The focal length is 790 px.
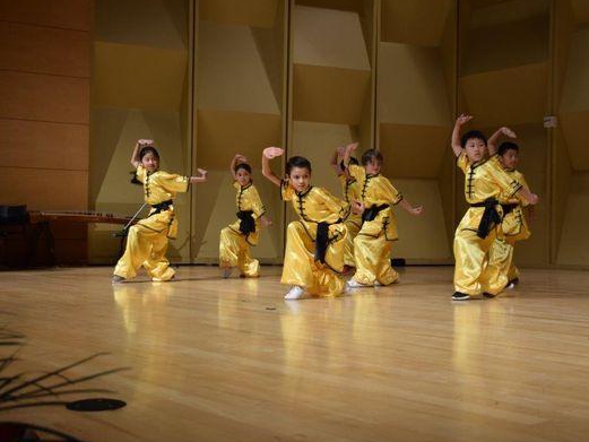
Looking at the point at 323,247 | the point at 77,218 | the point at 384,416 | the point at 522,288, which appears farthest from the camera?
the point at 77,218

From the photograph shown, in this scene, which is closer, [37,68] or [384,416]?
[384,416]

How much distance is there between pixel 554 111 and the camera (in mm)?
10392

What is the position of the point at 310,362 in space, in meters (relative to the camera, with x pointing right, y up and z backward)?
(0.06, -0.50, -2.78)

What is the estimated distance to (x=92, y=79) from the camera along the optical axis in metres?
9.96

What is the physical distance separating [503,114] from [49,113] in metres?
6.19

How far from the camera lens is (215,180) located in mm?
10652

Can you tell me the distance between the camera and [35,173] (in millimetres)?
9589

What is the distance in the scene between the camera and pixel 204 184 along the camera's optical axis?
34.7 feet

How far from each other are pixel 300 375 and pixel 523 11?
31.5 feet

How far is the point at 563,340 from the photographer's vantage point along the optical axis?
3.42 meters

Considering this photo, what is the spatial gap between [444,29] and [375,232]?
19.1ft

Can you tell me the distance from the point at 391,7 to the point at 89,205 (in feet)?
16.8

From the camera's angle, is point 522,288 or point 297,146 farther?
point 297,146

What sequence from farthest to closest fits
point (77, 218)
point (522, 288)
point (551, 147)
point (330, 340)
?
point (551, 147), point (77, 218), point (522, 288), point (330, 340)

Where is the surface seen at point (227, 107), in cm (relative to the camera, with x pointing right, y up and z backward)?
(-89, 151, -1047)

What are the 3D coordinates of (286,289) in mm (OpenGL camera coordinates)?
(-65, -564, -6423)

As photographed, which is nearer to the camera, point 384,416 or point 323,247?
point 384,416

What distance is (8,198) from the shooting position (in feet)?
30.9

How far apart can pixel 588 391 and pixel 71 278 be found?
5.83m

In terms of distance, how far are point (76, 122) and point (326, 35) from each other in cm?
365

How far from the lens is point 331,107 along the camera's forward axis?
1117 cm

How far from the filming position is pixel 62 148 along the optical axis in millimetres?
9734
